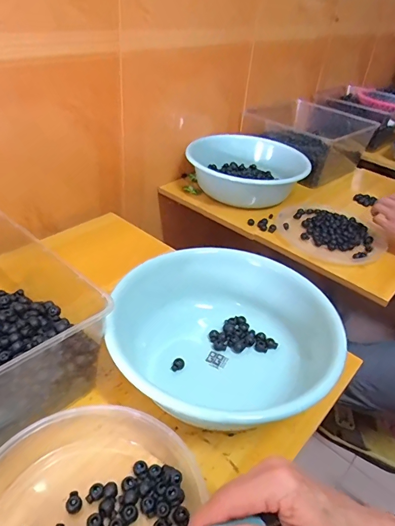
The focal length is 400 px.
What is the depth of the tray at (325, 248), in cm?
87.2
